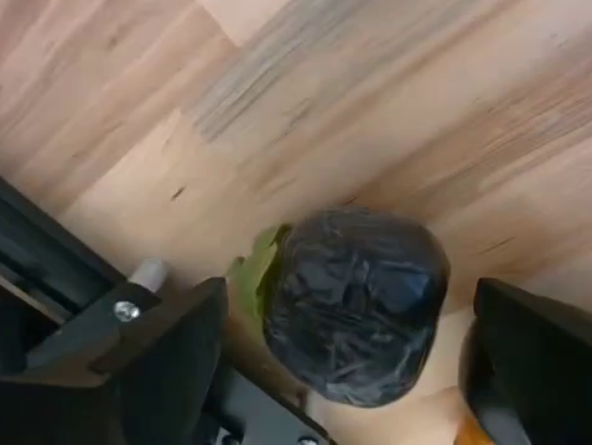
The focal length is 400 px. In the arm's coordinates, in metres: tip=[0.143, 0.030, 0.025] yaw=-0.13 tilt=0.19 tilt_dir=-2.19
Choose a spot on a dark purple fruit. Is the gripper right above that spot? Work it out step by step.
Dark purple fruit: pixel (353, 322)
Spot straight below the gripper: (359, 296)
Error right in the image ≈ -0.001 m
Error up in the image ≈ -0.003 m
Image right, in the arm's axes = (cos(yaw), sin(yaw)) = (cos(-0.13), sin(-0.13)) = (0.992, -0.130)
Image up, in the arm's axes = (-sin(yaw), cos(yaw)) = (0.130, 0.992)
Move = error right · image right + error up · image up = -0.001 · (0.992, -0.130) + (-0.003) · (0.130, 0.992) = (-0.001, -0.003) m
Goal = tip + move = (0.143, 0.030) + (-0.001, -0.003) = (0.142, 0.027) m
Distance to move = √((-0.001)² + (-0.003)²) = 0.003 m
Lined up (within 0.02 m)? 0.003 < 0.02, so yes
